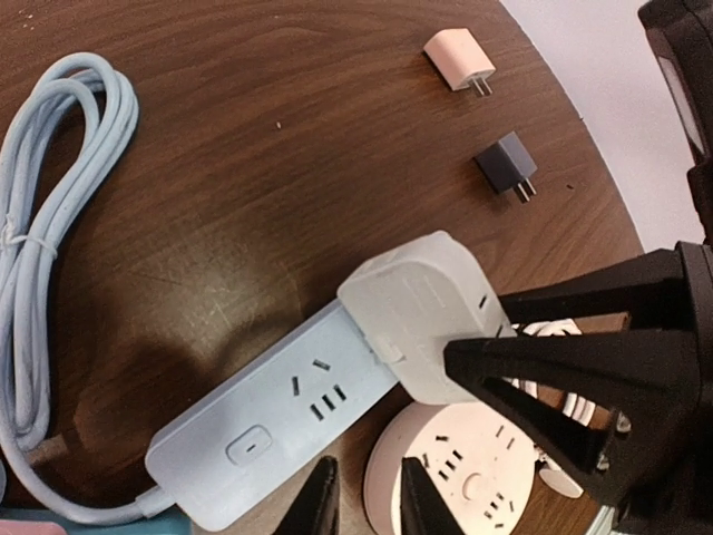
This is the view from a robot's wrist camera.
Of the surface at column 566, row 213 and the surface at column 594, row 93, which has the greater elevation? surface at column 594, row 93
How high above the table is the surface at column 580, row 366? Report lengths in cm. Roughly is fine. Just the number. 12
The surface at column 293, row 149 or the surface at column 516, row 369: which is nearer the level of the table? surface at column 293, row 149
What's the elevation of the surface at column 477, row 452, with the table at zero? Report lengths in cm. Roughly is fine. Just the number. 3
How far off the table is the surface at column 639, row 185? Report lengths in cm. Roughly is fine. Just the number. 2
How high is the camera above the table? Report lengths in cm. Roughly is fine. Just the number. 17
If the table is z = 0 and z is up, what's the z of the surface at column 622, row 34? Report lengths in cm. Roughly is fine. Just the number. 10
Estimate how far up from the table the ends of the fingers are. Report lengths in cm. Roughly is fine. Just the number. 8
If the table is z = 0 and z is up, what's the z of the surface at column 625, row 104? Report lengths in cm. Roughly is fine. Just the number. 5
